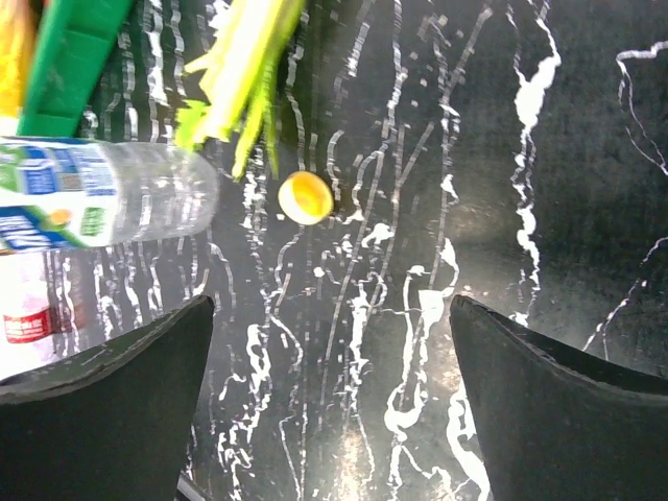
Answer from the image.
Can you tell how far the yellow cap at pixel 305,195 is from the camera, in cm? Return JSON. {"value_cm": 23.6}
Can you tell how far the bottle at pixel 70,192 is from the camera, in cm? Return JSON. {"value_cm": 23.8}
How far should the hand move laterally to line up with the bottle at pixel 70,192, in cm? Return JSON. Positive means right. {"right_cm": -15.5}
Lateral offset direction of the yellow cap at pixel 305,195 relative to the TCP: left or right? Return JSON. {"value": "left"}
